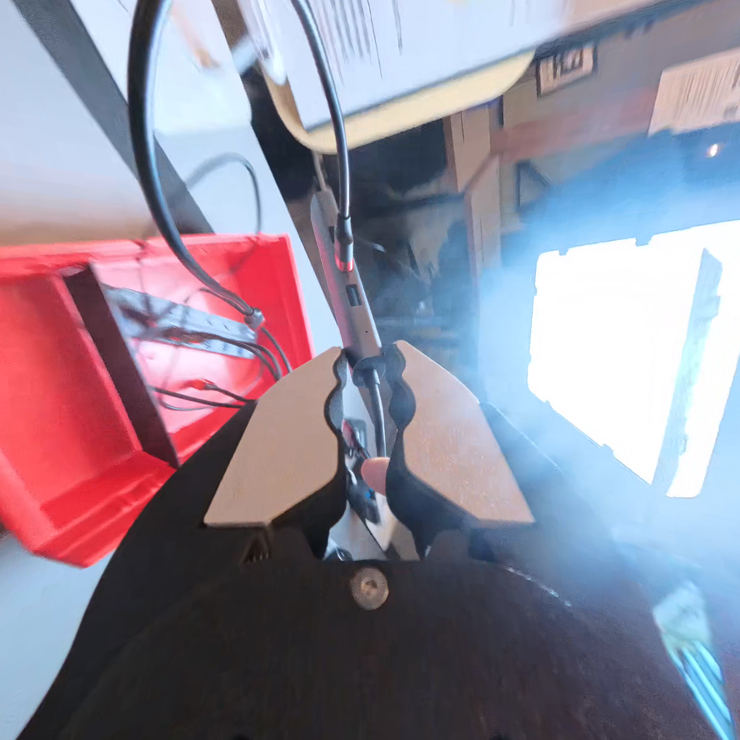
Prompt: distance from camera to the red plastic bin near [120, 360]?
A) 27 centimeters
B) 16 centimeters
Response: A

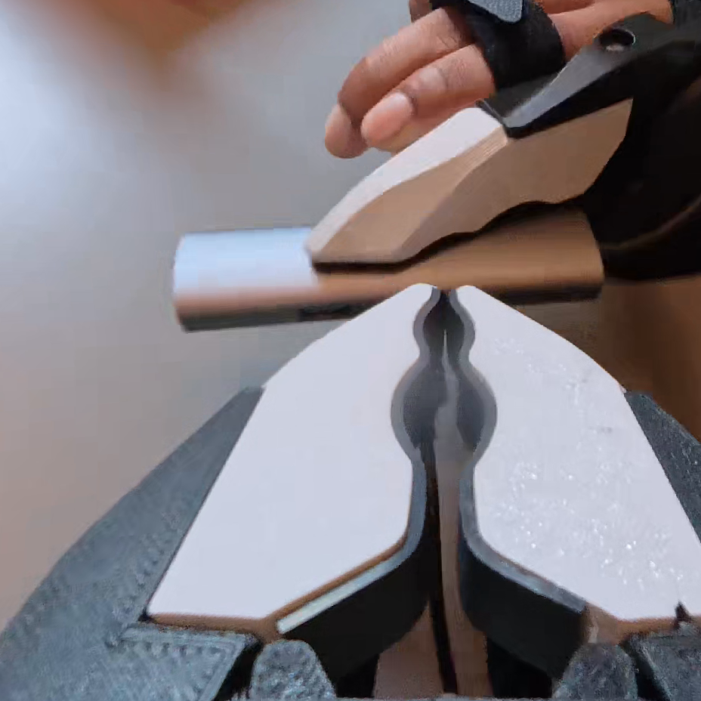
Prompt: distance from camera to the hub near [239, 277]?
A) 31 centimeters
B) 8 centimeters
C) 4 centimeters
D) 16 centimeters
Response: D

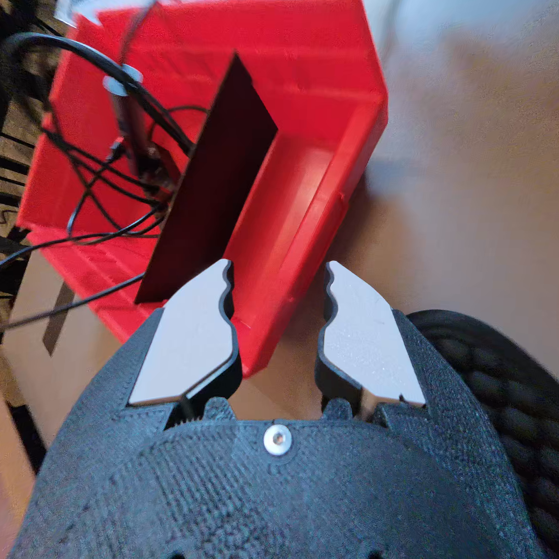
Prompt: distance from camera to pixel [252, 129]?
A) 20 centimeters
B) 2 centimeters
C) 9 centimeters
D) 5 centimeters
Response: A

